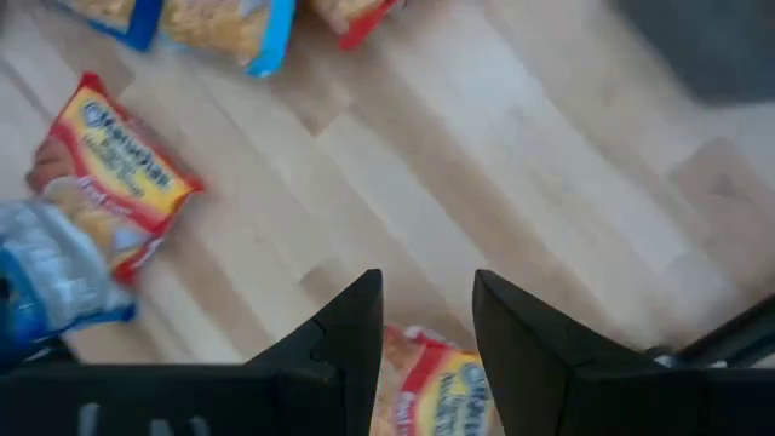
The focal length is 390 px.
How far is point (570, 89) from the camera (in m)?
0.275
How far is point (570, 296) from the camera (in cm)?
28.6
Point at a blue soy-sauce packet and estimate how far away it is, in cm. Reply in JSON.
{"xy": [125, 18], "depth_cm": 30.4}
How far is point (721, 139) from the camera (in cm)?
25.9
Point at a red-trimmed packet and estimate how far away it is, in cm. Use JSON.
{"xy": [434, 395], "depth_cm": 27.7}
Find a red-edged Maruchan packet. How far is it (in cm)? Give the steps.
Location: (105, 173)
Endpoints: (53, 123), (164, 236)
Apparent size = √((164 − 53)² + (236 − 123)²) = 158 px
True size ≈ 13.1 cm
Depth = focal length × true size / apparent size = 390 × 13.1 / 158 = 32.3 cm
